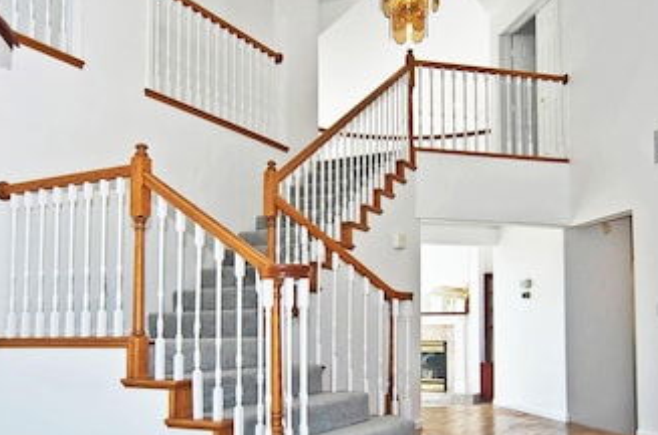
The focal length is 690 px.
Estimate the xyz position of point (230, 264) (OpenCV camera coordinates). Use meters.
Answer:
(-0.76, 0.38, 5.44)

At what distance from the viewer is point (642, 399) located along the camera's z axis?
236 inches

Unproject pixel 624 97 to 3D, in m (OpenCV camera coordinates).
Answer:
(2.78, -1.11, 6.50)

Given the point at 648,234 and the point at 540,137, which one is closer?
the point at 648,234

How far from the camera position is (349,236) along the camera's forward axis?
19.9ft

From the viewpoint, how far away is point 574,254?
7269 millimetres

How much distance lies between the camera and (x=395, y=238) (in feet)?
21.3

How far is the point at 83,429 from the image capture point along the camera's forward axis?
3.30 meters

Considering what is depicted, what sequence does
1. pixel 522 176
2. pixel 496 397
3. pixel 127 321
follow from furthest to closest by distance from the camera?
pixel 496 397
pixel 522 176
pixel 127 321

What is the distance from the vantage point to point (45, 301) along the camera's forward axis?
3.94 m

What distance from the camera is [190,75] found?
5908 millimetres

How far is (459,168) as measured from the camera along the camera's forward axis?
7002 millimetres

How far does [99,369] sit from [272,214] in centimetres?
157

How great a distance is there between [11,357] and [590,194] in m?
5.46

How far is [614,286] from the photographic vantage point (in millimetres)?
7044

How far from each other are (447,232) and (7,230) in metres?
6.24

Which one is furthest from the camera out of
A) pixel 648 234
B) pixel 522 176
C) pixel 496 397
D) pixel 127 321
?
pixel 496 397

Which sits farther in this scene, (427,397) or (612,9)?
(427,397)

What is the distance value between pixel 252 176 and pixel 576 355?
3.91m

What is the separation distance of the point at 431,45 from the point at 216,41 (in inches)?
226

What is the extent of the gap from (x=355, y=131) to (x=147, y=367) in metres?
3.90

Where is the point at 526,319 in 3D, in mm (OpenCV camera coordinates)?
(2370, 1222, 8119)
